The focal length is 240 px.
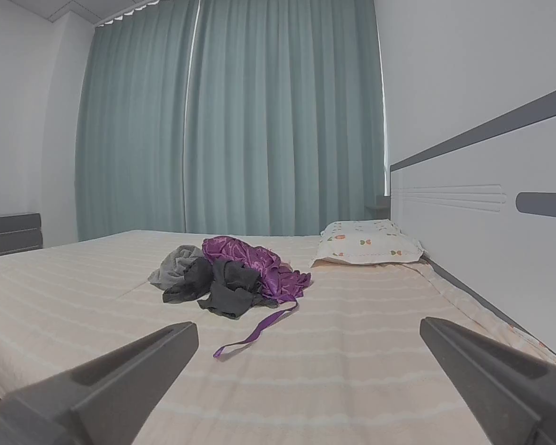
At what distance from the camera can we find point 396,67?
3.893 feet

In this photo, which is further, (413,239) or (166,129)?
(166,129)

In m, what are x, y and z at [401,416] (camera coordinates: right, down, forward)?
(0.153, 0.256, 0.247)

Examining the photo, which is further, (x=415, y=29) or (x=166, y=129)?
(x=166, y=129)

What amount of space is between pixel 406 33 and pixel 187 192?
78.10 inches

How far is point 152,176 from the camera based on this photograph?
7.170 ft

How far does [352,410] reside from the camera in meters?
0.28

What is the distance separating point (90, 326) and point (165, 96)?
2.22 metres

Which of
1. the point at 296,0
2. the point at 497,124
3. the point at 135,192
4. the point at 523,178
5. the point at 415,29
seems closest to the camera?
the point at 523,178

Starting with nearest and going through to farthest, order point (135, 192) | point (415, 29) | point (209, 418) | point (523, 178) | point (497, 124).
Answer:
point (209, 418), point (523, 178), point (497, 124), point (415, 29), point (135, 192)

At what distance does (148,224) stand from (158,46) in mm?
1812

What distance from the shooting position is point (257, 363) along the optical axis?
1.300ft

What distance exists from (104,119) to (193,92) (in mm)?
1188

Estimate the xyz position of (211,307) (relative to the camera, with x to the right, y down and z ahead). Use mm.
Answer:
(-167, 211, 593)

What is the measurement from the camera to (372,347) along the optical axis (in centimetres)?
41.1

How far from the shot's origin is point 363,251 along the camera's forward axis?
3.006 feet

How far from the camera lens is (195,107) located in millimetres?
2014

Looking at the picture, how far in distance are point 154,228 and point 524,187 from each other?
2.54 m

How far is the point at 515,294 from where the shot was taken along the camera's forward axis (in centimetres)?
34.0

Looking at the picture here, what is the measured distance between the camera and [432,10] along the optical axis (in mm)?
589

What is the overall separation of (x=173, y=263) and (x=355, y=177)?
1506mm

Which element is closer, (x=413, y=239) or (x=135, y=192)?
(x=413, y=239)

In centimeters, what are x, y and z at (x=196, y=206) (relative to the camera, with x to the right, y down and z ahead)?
(-71.4, -13.6, 211.2)
